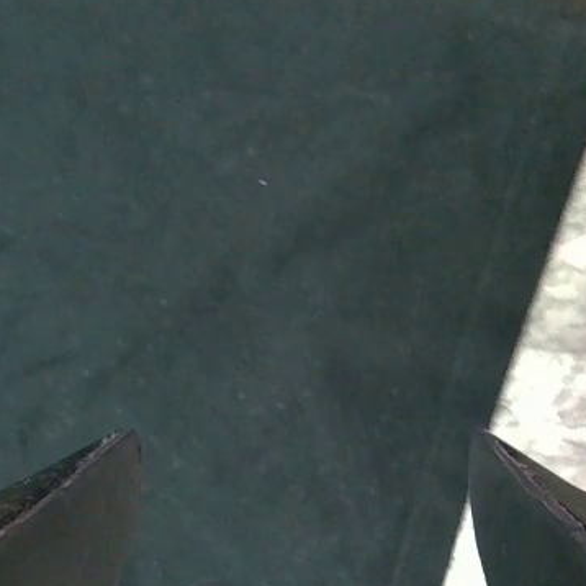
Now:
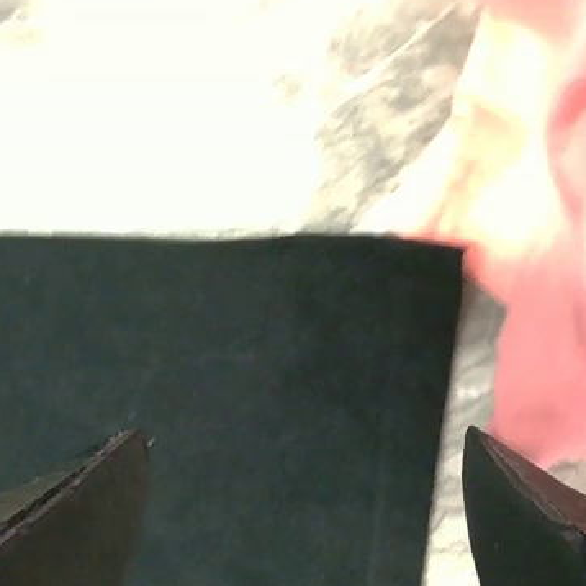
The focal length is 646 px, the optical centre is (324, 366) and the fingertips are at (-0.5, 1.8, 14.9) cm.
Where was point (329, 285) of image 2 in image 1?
[488, 28]
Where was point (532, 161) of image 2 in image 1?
out of view
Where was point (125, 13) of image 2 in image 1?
out of view
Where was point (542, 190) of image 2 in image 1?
out of view
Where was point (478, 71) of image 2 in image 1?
out of view
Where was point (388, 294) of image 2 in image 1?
[546, 41]
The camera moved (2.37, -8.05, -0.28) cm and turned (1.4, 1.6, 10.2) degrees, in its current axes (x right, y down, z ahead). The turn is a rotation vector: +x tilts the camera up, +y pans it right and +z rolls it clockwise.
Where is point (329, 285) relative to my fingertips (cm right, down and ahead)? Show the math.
Match in image 1: (488, 28)
Lens distortion: small
Corrected for the turn = (488, 28) rotated by (-1.4, -1.6, -10.2) degrees = (407, 28)
Disparity in y = 28 - 285 = -257 px
Pixels from centre = 28 - 366 = -338 px
Depth = (focal length · move down - pixels from centre · move ahead) / disparity = (646 · (-8.05) - (-338) · (-0.28)) / (-257) = (-5200.3 - 94.64) / (-257) = -5294.94 / (-257) = 20.6 cm
Right of the camera = (x - centre x) · depth / focal length = (329 - 324) · 20.6 / 646 = 0.2 cm
Down from the camera = (y - centre y) · depth / focal length = (285 - 366) · 20.6 / 646 = -2.6 cm
From the fingertips = (right, down, depth) - fingertips = (0.2, -2.6, 20.6) - (-0.5, 1.8, 14.9) = (0.7, -4.4, 5.7) cm
Would closing now pinch that exact spot? no
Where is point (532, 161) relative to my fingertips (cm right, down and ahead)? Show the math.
Match in image 1: out of view, so can't triangulate
Depth ≈ 17.3 cm
Right of the camera = (x - centre x) · depth / focal length = (532 - 324) · 17.3 / 646 = 5.6 cm
Down from the camera = (y - centre y) · depth / focal length = (161 - 366) · 17.3 / 646 = -5.5 cm
From the fingertips = (right, down, depth) - fingertips = (5.6, -5.5, 17.3) - (-0.5, 1.8, 14.9) = (6.1, -7.3, 2.4) cm
Would closing now pinch that exact spot? no
